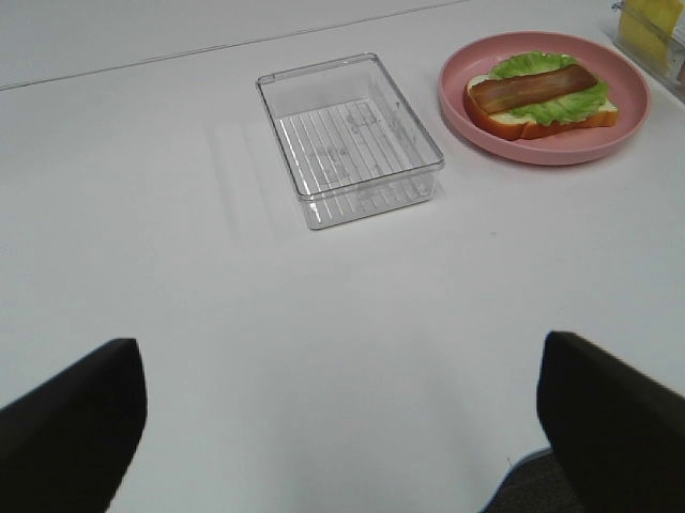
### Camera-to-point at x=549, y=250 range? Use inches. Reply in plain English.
It's about 17.7 inches away.

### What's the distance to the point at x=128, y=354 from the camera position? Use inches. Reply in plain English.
Approximately 4.4 inches.

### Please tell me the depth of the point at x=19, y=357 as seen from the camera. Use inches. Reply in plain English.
Maybe 15.9 inches.

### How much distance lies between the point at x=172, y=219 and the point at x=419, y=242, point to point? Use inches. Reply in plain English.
About 8.9 inches, straight-line.

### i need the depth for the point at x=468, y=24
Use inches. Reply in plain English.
Depth: 27.4 inches.

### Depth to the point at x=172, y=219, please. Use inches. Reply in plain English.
19.3 inches or so.

